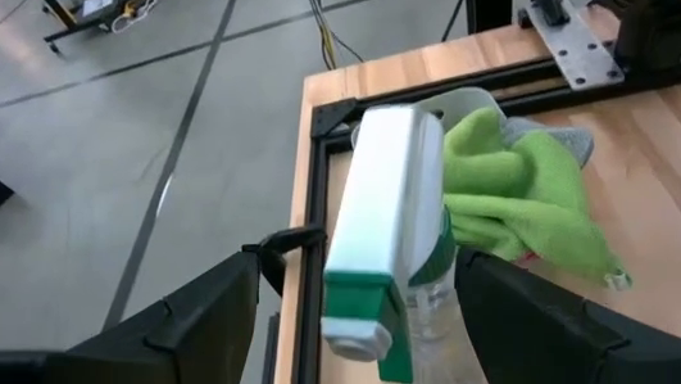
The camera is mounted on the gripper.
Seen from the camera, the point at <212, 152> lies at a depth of 1.99m.
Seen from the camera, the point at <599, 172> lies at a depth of 0.40m.
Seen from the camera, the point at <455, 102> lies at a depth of 0.41m.
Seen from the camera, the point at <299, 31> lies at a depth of 2.47m.
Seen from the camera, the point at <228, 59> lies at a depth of 2.49m.
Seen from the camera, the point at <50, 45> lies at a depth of 3.44m.
